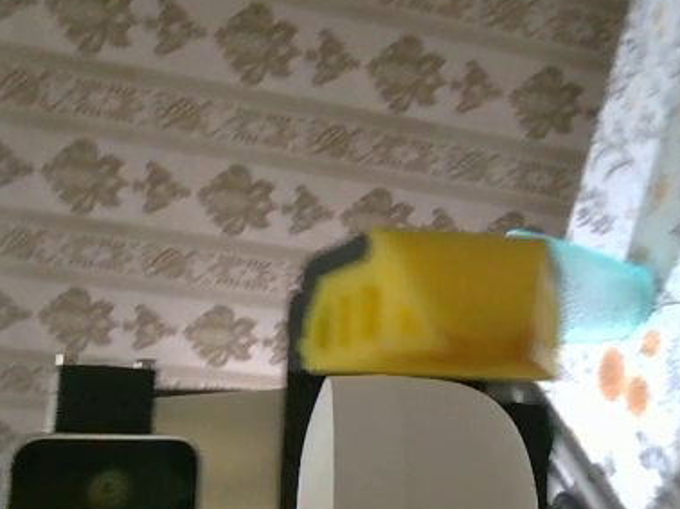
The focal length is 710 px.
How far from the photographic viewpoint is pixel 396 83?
651mm

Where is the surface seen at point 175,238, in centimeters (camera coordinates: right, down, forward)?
(-15.4, -1.4, 68.2)

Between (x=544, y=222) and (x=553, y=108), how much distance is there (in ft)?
0.366

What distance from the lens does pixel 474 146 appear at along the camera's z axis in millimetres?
673

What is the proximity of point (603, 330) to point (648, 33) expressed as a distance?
0.764 ft

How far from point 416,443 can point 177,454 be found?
0.097 metres

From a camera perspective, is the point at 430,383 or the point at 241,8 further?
the point at 241,8

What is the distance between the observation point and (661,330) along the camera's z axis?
448 millimetres

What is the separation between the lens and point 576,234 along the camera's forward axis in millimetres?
595

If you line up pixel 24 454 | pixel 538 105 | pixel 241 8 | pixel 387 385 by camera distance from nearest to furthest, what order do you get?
pixel 387 385, pixel 24 454, pixel 241 8, pixel 538 105

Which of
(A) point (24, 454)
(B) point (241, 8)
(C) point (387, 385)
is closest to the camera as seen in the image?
(C) point (387, 385)

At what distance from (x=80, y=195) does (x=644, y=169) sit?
48.6cm

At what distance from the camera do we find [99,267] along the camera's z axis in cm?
68.7

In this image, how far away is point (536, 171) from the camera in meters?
0.683

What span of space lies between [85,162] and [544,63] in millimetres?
427

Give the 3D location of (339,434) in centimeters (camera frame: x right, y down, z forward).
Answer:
(0.0, 2.0, 7.9)

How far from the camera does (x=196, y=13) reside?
62.3 cm

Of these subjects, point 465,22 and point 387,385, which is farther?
point 465,22

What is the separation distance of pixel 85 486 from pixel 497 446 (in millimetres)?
106

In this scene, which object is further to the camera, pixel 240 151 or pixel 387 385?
pixel 240 151

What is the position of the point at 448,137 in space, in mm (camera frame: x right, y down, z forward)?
(104, -110, 669)

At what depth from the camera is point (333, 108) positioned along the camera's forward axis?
0.655 m

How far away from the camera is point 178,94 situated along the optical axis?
0.643m
